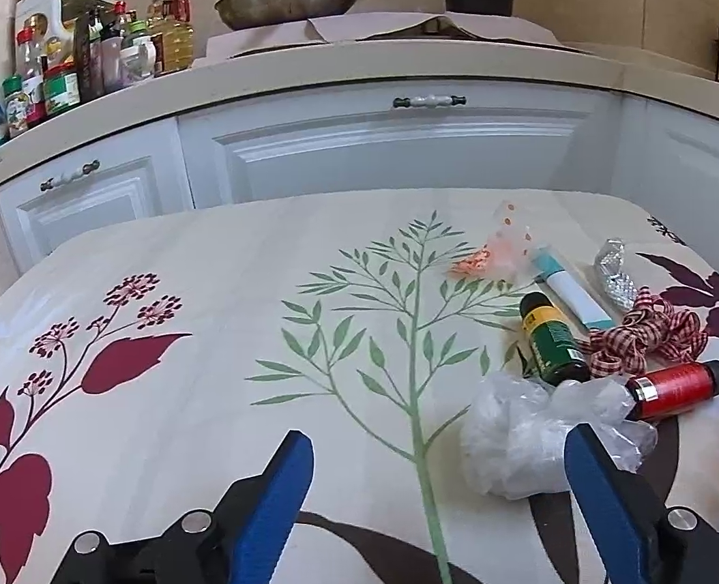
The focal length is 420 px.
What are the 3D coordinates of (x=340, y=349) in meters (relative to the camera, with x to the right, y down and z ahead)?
(-0.011, 0.031, 0.229)

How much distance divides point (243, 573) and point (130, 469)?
140 mm

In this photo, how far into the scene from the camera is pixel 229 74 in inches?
20.83

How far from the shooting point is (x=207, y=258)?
35.5 centimetres

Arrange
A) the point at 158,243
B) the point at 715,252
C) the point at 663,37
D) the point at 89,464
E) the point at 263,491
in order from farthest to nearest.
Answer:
the point at 663,37
the point at 715,252
the point at 158,243
the point at 89,464
the point at 263,491

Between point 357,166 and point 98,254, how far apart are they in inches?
16.16

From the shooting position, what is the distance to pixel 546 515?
130 mm

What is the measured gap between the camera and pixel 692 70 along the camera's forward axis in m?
0.662

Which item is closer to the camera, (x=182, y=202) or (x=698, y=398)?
(x=698, y=398)

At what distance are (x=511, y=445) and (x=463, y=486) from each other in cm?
3.3

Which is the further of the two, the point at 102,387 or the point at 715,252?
the point at 715,252

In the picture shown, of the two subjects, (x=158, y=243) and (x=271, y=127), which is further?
(x=271, y=127)

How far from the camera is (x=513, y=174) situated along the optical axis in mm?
708

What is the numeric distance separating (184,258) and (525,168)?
60.6 centimetres

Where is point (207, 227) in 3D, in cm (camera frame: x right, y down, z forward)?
(-16.4, -7.0, 42.5)

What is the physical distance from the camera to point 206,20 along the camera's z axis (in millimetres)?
772

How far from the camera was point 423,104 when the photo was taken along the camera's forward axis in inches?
23.51

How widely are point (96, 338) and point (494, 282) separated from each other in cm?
29.5

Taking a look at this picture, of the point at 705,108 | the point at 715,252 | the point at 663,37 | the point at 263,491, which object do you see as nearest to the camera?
the point at 263,491

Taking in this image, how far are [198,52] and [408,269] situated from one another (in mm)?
854

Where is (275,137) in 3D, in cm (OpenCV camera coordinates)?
(-13.6, -23.7, 60.9)

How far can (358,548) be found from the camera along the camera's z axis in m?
0.131

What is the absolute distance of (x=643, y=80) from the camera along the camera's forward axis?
0.566 meters
